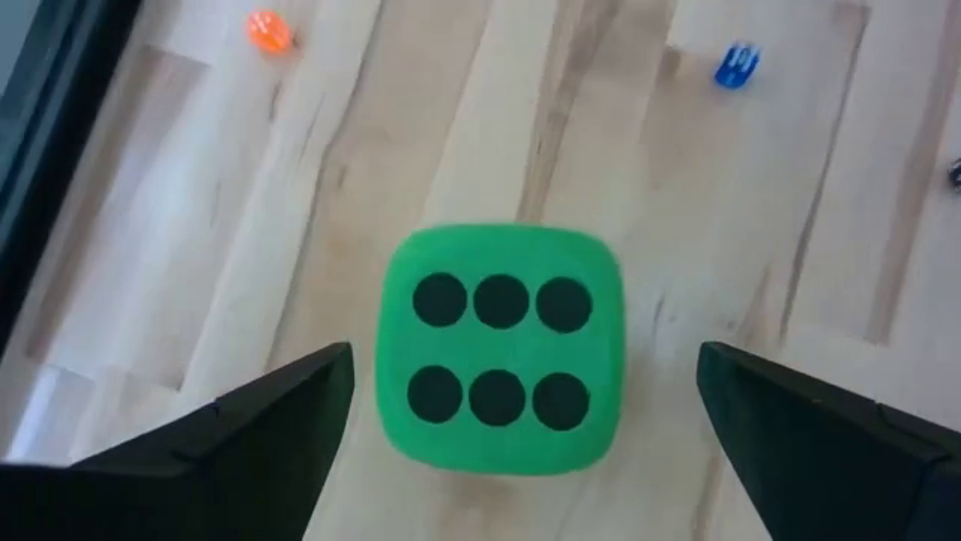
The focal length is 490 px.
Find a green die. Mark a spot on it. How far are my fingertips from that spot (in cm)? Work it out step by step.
Where the fingertips would meet: at (529, 360), depth ≈ 11.0 cm
Green die: at (499, 370), depth ≈ 14.7 cm
Ahead = object depth - fingertip depth = 14.7 - 11.0 = 3.7 cm
Right of the fingertips ≈ -0.6 cm
Down from the fingertips ≈ 1.0 cm
Total distance = sqrt(ahead^2 + right^2 + down^2) = sqrt(3.7^2 + (-0.6)^2 + 1.0^2) = 3.9 cm
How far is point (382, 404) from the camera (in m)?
0.150
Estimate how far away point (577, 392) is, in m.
0.145
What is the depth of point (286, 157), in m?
0.245
